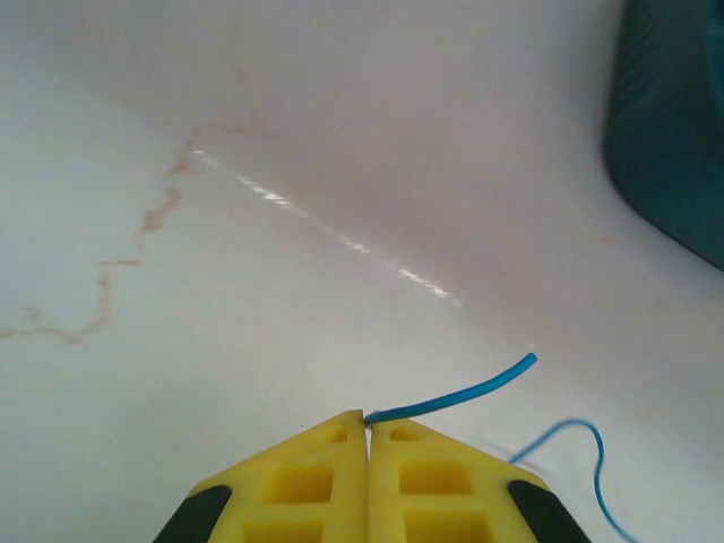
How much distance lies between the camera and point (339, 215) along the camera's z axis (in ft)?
0.573

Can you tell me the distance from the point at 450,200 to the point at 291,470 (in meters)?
0.150

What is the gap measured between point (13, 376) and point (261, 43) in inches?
5.88

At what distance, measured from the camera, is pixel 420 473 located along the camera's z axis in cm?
7.2

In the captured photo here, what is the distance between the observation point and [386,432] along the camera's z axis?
8.1 centimetres

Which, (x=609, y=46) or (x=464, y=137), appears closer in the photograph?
(x=464, y=137)

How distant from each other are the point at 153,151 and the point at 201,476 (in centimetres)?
10.9

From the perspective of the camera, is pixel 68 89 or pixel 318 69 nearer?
pixel 68 89

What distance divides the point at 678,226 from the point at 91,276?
0.898ft

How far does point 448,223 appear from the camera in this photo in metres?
0.194

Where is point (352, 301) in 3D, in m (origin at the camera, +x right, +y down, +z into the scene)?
(-0.004, 0.011, 0.166)

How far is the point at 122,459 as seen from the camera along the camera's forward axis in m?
0.126

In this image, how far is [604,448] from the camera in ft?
0.624

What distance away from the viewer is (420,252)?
7.23 inches

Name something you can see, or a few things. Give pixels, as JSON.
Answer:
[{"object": "blue cable", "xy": [453, 398]}]

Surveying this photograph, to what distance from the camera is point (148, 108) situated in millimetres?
158

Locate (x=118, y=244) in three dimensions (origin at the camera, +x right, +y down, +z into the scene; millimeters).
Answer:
(-78, -8, 141)

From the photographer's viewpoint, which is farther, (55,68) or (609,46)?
(609,46)
